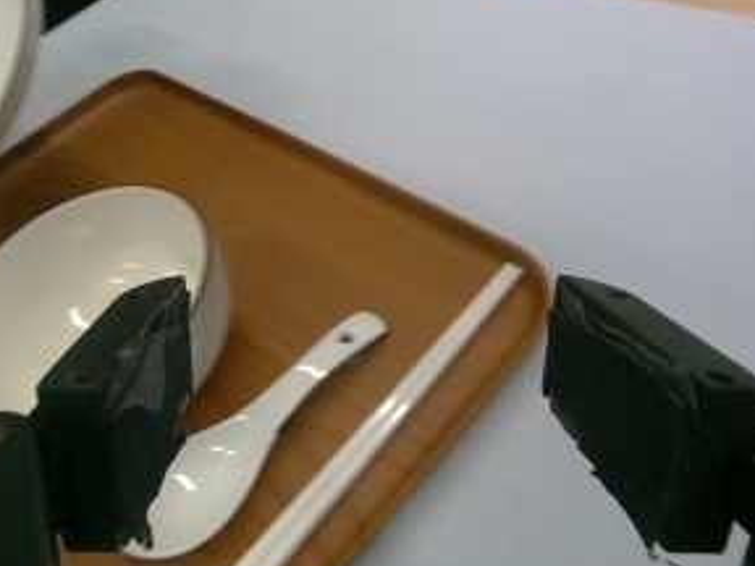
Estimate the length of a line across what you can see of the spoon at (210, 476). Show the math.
Physical size ≈ 11.4 cm
Opposite edges: (145, 557), (333, 328)
Size in pixels = √((333 − 145)² + (557 − 328)²) = 296 px
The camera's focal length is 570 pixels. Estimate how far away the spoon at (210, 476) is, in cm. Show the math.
Distance from the camera = focal length × physical size ÷ size in pixels = 570 × 11.4 ÷ 296 = 22.0 cm
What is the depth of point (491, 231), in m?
0.281
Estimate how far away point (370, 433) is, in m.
0.226
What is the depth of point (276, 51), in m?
0.433
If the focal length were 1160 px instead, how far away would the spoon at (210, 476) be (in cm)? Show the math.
Distance from the camera = focal length × physical size ÷ size in pixels = 1160 × 11.4 ÷ 296 = 44.7 cm
